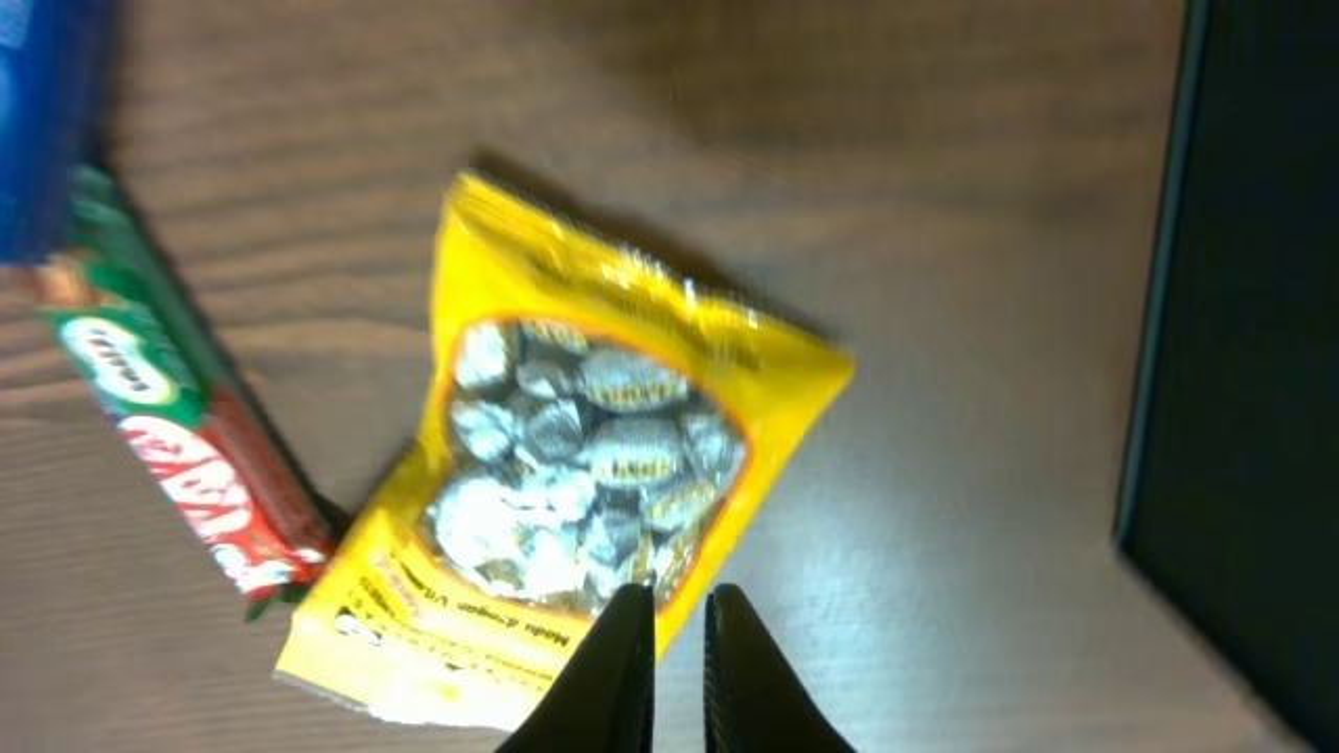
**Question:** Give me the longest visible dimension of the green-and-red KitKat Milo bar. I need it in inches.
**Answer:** 4.6 inches

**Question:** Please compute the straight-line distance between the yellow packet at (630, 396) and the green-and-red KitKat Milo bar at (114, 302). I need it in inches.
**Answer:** 5.5 inches

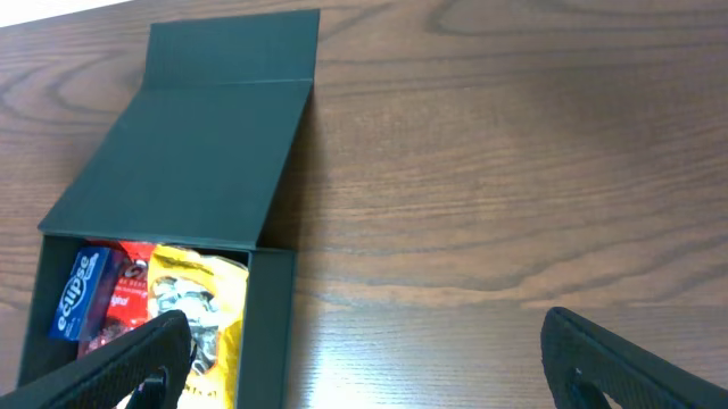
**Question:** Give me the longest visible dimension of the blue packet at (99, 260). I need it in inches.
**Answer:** 3.1 inches

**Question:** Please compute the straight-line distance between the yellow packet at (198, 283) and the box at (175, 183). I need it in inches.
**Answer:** 3.5 inches

